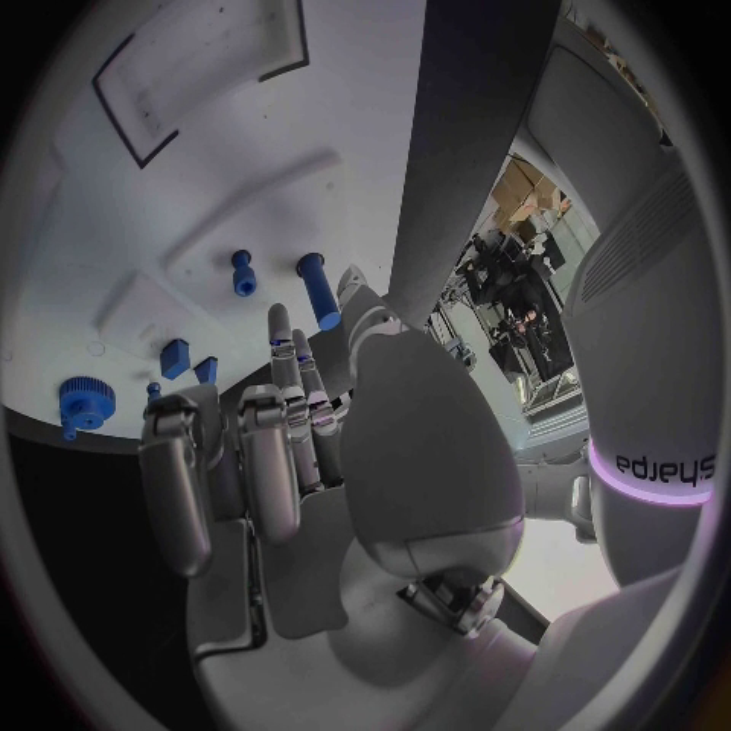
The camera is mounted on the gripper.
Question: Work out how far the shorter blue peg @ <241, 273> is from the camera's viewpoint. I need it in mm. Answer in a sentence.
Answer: The shorter blue peg @ <241, 273> has a depth from the camera of 98 millimeters.

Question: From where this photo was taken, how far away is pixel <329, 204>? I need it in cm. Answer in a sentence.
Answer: Relative to the camera, pixel <329, 204> sits at a depth of 11.3 centimeters.

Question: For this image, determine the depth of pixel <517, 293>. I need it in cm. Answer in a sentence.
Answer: Pixel <517, 293> lies at roughly 208.5 centimeters from the camera.

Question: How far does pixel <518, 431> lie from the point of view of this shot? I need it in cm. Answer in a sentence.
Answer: Seen from the camera, pixel <518, 431> lies at a depth of 262.2 centimeters.

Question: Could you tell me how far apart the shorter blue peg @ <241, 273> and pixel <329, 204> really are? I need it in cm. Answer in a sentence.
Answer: The distance separating the shorter blue peg @ <241, 273> and pixel <329, 204> is roughly 6.3 centimeters.

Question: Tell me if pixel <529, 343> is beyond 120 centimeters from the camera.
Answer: Yes.

